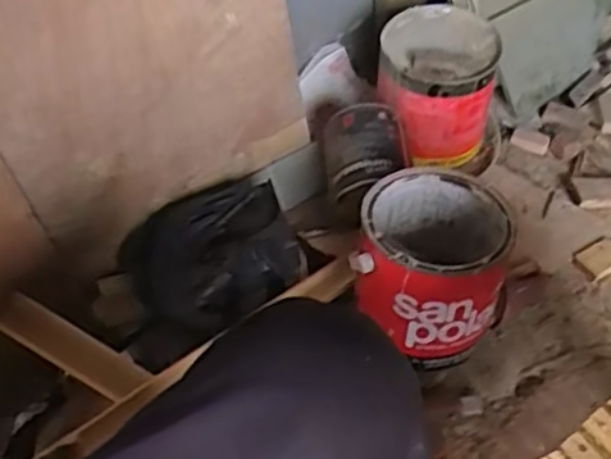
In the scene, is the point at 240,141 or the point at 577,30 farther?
the point at 577,30

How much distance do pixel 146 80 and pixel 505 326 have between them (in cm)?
48.5

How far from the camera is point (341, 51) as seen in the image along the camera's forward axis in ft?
3.616

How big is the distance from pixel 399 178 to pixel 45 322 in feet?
1.274

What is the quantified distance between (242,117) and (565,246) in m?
0.428

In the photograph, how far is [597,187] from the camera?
1002mm

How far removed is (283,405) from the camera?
13.31 inches

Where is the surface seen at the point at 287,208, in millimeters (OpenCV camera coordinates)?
(-24, -28, 1024)

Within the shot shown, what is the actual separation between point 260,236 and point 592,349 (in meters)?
0.390

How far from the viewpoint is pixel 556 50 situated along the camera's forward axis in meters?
1.107

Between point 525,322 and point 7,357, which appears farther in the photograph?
point 525,322

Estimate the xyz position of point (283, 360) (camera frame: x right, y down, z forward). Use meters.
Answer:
(-0.010, 0.061, 0.357)

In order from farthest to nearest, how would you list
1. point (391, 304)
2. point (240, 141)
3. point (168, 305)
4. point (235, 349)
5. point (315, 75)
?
point (315, 75)
point (240, 141)
point (168, 305)
point (391, 304)
point (235, 349)

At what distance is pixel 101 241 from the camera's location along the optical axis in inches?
35.01

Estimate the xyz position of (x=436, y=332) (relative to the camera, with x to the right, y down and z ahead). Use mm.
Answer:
(130, 103, 766)

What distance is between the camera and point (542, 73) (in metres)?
1.097

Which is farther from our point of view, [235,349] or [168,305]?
[168,305]

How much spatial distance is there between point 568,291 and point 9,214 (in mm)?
623

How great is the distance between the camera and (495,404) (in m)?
0.803

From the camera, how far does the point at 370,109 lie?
962mm

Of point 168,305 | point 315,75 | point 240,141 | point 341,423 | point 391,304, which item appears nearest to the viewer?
point 341,423

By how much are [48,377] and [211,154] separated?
0.325m

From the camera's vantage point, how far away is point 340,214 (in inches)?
38.45
